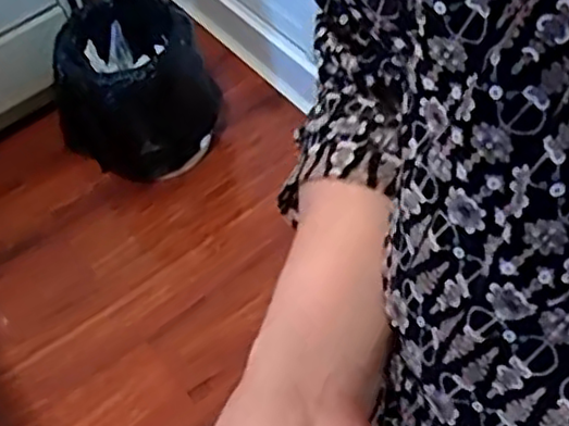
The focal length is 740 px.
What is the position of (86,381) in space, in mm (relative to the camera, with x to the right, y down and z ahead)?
(-308, 263, 1136)

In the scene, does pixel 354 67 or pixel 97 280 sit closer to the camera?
pixel 354 67

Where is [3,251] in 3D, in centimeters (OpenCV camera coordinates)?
(-49.5, 6.8, 130.1)

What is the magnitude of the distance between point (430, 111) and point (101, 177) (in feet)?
3.949

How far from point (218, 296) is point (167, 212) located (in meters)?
0.217

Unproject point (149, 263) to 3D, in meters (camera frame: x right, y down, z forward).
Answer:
(-0.231, 0.087, 1.263)

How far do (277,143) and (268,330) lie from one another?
1.085 m

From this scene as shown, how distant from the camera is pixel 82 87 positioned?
1196 mm

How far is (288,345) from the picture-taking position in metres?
0.323

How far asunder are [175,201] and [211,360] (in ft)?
1.173

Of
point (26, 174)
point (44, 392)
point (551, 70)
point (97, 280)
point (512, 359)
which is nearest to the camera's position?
point (551, 70)

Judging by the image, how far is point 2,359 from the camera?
1161 millimetres

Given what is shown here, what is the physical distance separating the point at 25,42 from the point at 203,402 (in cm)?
76.1

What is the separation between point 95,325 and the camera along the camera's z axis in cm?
119.4

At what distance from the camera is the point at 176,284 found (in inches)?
48.81

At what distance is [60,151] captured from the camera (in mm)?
1523

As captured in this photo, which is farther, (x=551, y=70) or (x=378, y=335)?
(x=378, y=335)

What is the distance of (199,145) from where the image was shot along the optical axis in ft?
4.647

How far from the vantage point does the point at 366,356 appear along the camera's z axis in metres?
0.322

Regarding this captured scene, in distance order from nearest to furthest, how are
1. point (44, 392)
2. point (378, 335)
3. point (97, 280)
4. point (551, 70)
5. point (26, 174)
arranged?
point (551, 70), point (378, 335), point (44, 392), point (97, 280), point (26, 174)

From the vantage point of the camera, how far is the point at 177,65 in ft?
4.212

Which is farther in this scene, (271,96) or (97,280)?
(271,96)

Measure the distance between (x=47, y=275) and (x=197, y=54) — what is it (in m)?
0.473
